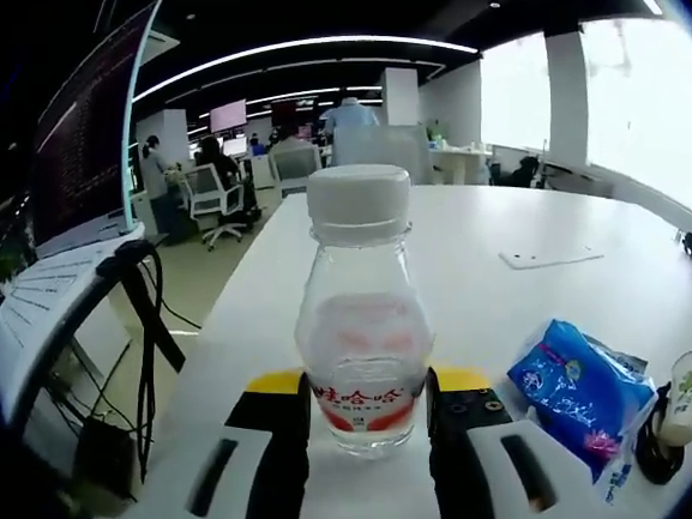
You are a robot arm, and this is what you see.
depth check: pixel (536, 185) vs pixel (275, 381), which is farther The farther one is pixel (536, 185).
In this picture, how far from the camera is pixel (224, 212)? I'd say 2.35 meters.
Determine whether pixel (474, 375) is positioned at a distance of less than 0.05 meters from the camera. (Y/N) N
Pixel (204, 235) nearer to the lens than pixel (366, 345)? (Y/N) N
